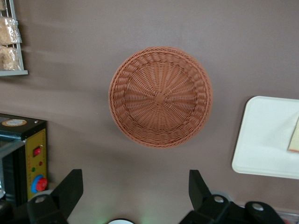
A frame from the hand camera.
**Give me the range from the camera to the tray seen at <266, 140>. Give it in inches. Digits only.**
22.9

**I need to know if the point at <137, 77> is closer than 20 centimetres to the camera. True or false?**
False

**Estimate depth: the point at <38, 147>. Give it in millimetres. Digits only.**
576

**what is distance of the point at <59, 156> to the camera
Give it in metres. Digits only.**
0.641

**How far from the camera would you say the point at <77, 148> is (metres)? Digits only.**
0.628

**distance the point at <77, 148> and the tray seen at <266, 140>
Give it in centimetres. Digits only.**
62.9

